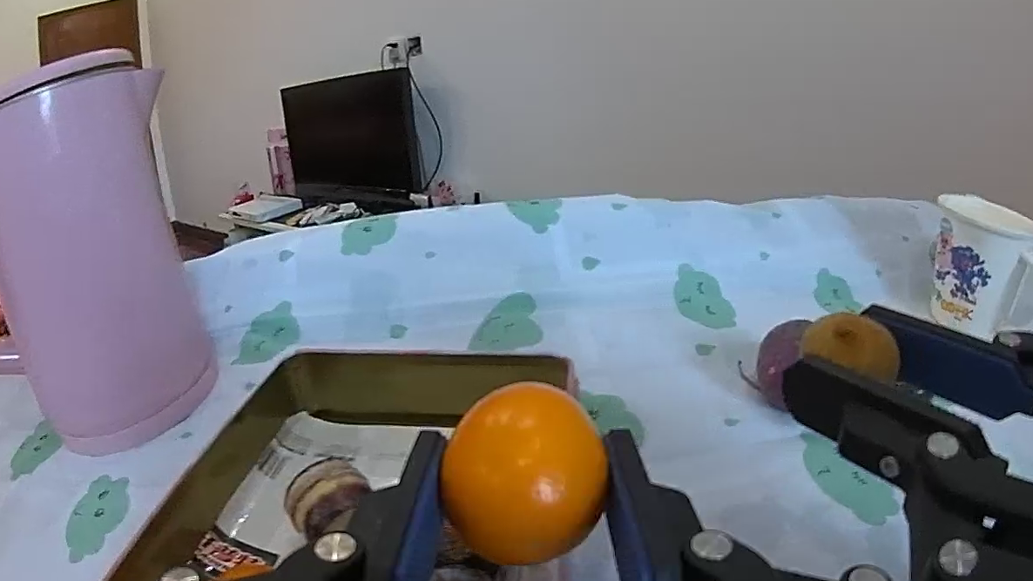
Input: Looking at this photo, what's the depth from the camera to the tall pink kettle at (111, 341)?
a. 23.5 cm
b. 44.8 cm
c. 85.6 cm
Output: a.
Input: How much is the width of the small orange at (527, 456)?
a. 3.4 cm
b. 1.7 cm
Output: a.
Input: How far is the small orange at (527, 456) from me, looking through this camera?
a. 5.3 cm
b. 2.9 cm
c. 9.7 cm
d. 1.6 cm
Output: c.
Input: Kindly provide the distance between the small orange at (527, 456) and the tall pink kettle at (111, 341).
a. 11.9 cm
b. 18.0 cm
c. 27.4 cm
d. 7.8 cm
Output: c.
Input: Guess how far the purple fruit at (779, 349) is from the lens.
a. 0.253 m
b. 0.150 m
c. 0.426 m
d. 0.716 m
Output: a.
